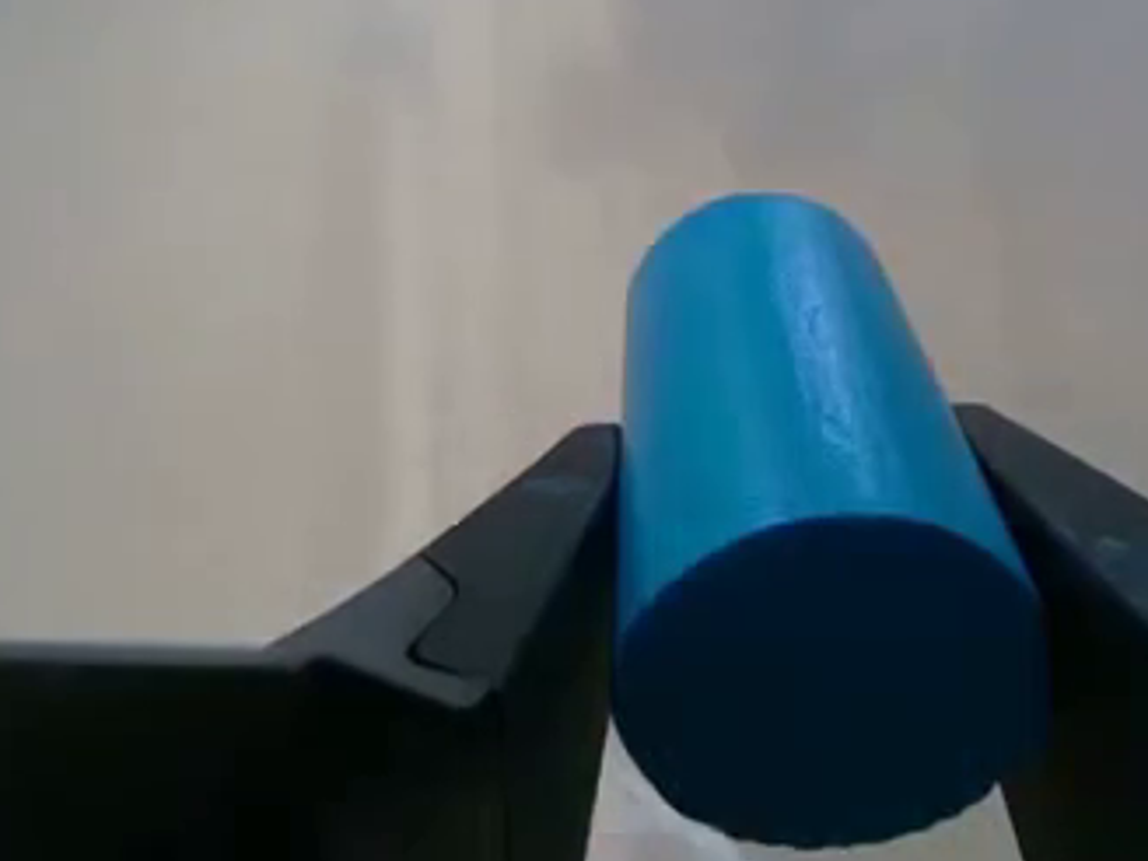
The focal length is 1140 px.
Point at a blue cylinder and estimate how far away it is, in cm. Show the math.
Position in the image: (831, 649)
Edges: (621, 521), (999, 521)
Apparent size = 999 - 621 = 378 px
Physical size ≈ 2.6 cm
Depth = focal length × physical size / apparent size = 1140 × 2.6 / 378 = 7.8 cm
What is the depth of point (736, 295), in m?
0.102
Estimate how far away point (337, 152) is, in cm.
26.7
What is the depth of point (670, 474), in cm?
8.2
